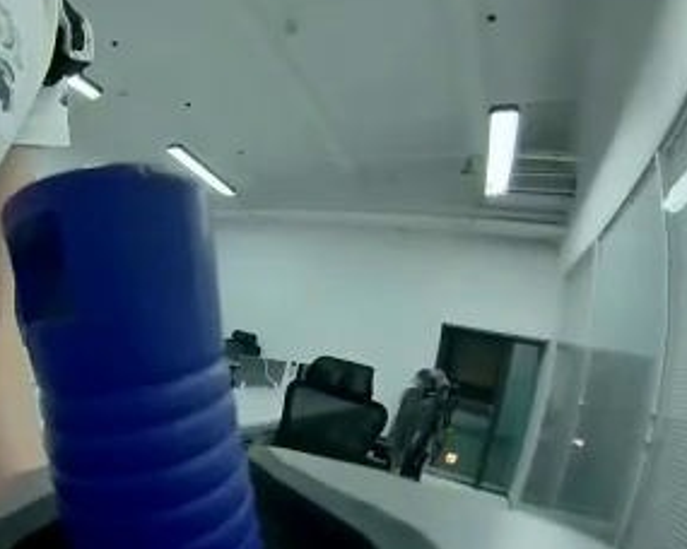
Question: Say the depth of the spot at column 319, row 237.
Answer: 477.8 cm

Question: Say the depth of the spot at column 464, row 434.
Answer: 428.3 cm

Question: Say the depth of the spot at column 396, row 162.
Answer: 440.4 cm

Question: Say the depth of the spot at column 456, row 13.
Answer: 258.1 cm

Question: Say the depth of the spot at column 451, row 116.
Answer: 372.5 cm

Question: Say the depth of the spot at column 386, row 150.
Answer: 424.1 cm

